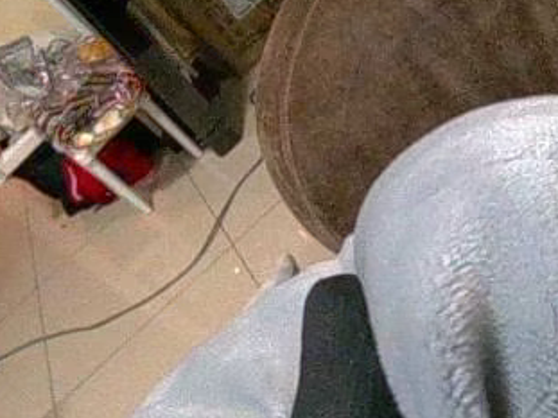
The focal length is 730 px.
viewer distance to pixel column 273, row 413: 105 mm
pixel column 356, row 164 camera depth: 648 mm
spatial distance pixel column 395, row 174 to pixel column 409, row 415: 27 mm
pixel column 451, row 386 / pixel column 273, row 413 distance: 52 mm
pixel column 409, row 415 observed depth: 59 mm
